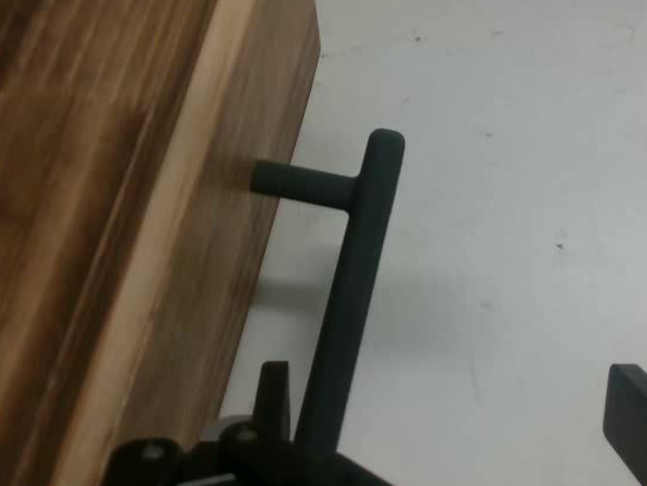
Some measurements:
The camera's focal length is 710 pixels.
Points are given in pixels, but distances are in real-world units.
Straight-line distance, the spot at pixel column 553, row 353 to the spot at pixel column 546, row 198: eight centimetres.
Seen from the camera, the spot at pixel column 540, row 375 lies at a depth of thirty-two centimetres.
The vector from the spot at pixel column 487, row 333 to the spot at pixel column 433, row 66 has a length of fifteen centimetres.
